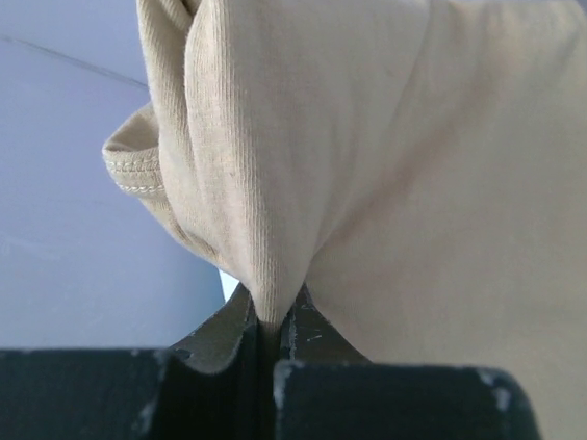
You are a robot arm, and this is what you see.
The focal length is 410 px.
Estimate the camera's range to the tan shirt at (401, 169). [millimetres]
156 millimetres.

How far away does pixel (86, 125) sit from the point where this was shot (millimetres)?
350 millimetres.

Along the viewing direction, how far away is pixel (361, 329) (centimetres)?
15 centimetres.

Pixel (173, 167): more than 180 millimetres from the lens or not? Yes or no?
No.

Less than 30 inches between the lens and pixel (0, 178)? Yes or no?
Yes.

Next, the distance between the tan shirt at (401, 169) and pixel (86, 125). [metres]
0.30 metres.

